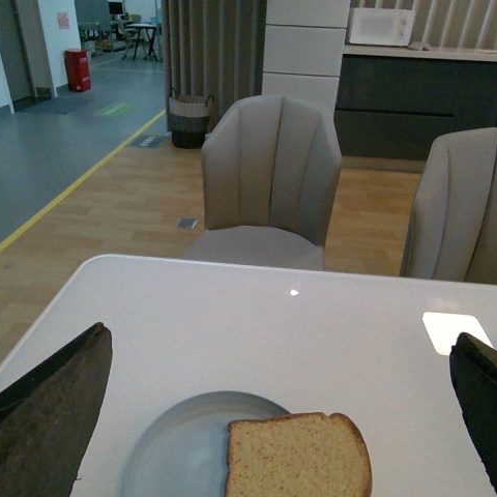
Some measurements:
[request] How much more forward travel do the fingers need to be level with the plate at [181, 436]?
[reply] 21.6 cm.
[request] what sideways move puts the gripper in line with the plate at [181, 436]?
[reply] 7.5 cm left.
